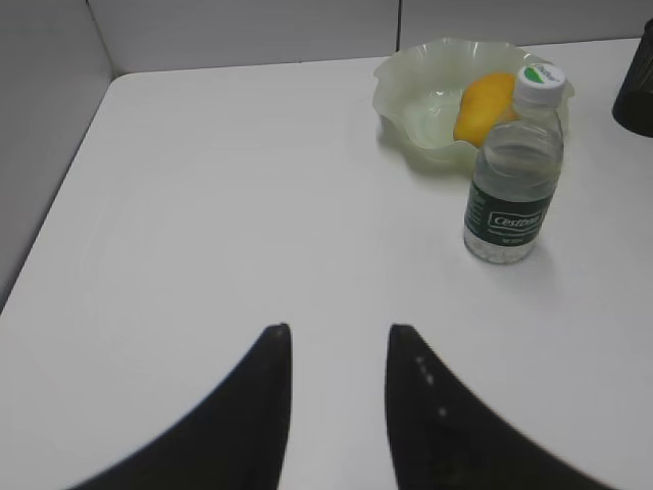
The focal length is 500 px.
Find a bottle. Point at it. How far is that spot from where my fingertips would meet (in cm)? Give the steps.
Where the fingertips would meet: pixel (338, 374), depth ≈ 12.0 cm
Bottle: pixel (520, 155), depth ≈ 36.0 cm
Forward = object depth − fingertip depth = 36.0 − 12.0 = 24.0 cm
Right of the fingertips ≈ 13.6 cm
Down from the fingertips ≈ -8.6 cm
Distance = √(forward² + right² + down²) = √(24.0² + 13.6² + (-8.6)²) = 28.9 cm
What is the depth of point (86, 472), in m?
0.336
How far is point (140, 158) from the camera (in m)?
0.564
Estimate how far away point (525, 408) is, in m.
0.349
